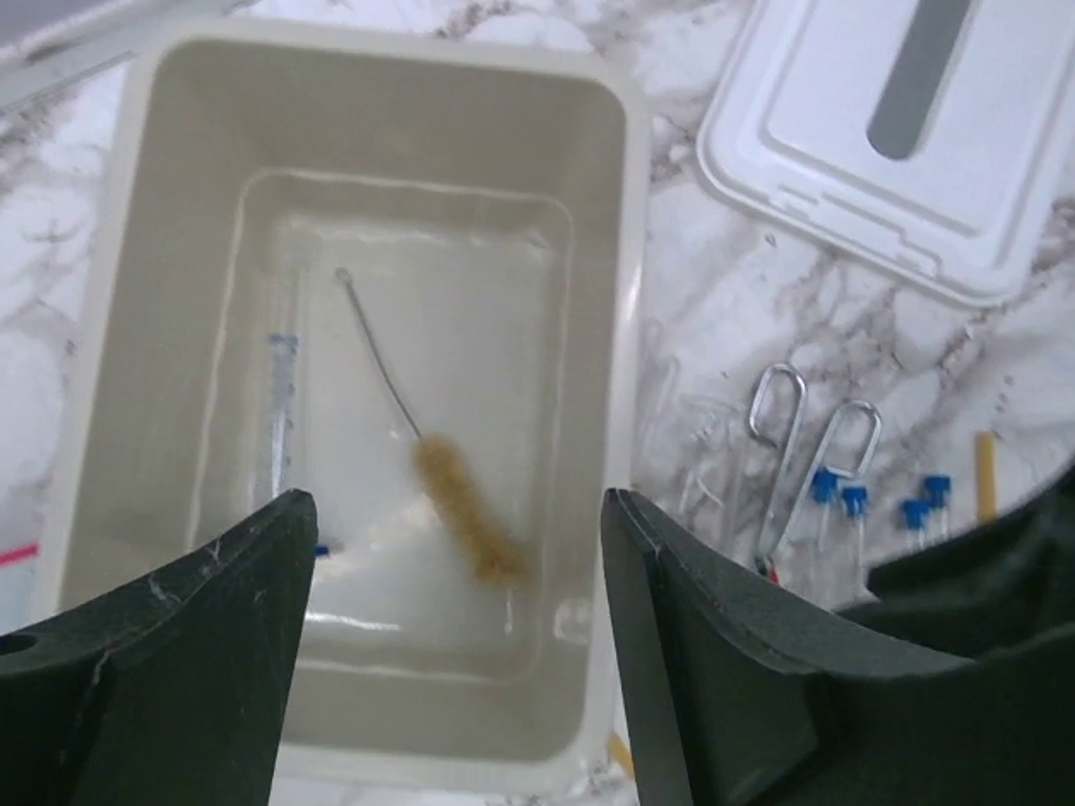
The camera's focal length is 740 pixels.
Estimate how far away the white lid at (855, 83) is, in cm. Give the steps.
True size ≈ 21.2 cm
Edges: (736, 42), (1061, 155)
Size in the image = sqrt((1061 - 736)^2 + (155 - 42)^2) = 344 px
Distance from the camera = focal length * true size / size in the image = 740 * 21.2 / 344 = 45.6 cm
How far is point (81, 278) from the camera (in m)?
0.429
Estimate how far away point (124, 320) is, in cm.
29.3
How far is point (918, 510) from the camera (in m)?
0.423
